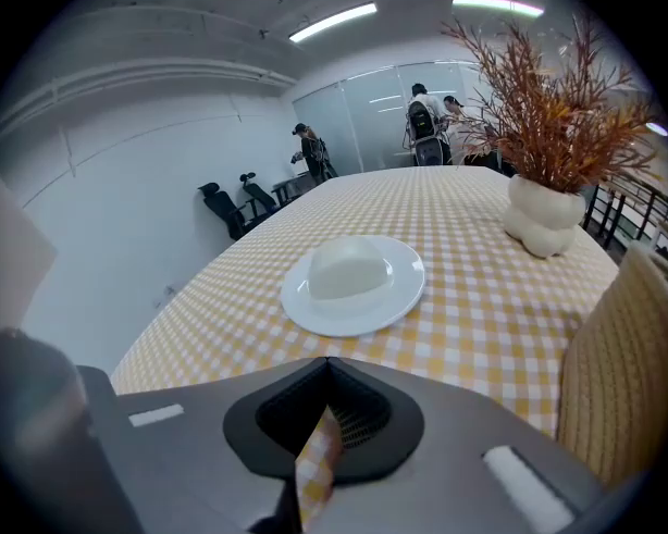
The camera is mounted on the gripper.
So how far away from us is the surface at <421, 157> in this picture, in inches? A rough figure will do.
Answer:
64
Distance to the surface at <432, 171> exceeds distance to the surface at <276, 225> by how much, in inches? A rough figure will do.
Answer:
5
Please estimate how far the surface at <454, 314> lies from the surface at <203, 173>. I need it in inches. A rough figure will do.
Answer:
109
